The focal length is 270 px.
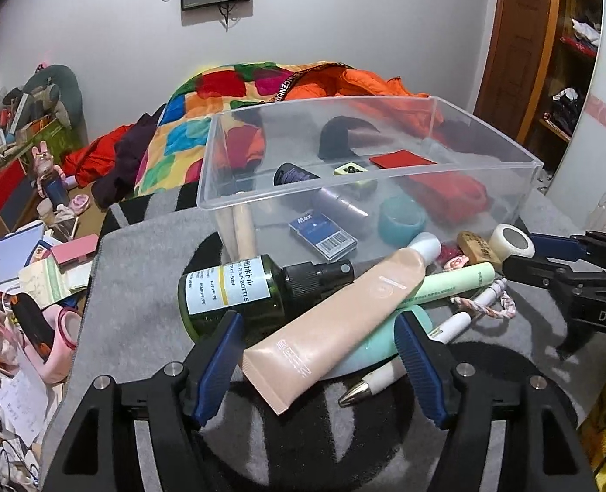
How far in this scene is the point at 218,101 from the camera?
64.9 centimetres

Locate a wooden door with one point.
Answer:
(517, 53)

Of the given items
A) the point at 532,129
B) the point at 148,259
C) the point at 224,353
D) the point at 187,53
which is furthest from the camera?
the point at 187,53

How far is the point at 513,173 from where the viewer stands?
151 mm

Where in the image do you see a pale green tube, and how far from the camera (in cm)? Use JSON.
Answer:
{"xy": [452, 286], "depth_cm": 14.5}

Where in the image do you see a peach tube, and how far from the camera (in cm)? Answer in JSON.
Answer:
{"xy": [342, 314], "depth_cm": 12.7}

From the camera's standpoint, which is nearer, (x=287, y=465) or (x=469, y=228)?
(x=287, y=465)

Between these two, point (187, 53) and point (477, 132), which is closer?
point (477, 132)

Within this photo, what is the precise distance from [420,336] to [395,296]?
48mm

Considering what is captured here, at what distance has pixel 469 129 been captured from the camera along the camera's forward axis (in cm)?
22.1

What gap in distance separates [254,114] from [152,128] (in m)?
0.763

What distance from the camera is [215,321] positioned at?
0.381 feet

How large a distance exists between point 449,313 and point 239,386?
0.133m

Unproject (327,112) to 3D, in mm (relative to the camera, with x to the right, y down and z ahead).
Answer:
(23, -136, 248)

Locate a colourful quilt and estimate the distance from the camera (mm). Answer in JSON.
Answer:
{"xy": [198, 109], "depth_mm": 623}

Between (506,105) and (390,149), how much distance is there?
2163mm

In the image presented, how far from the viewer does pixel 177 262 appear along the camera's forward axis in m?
0.188

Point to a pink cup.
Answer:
(59, 341)

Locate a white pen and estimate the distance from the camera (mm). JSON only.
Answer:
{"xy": [386, 373], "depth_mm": 117}

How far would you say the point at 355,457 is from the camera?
9.4cm

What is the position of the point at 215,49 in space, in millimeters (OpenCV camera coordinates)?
(-545, -1163, 1215)

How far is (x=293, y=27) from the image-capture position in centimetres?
122.9

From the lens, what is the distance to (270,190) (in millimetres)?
124
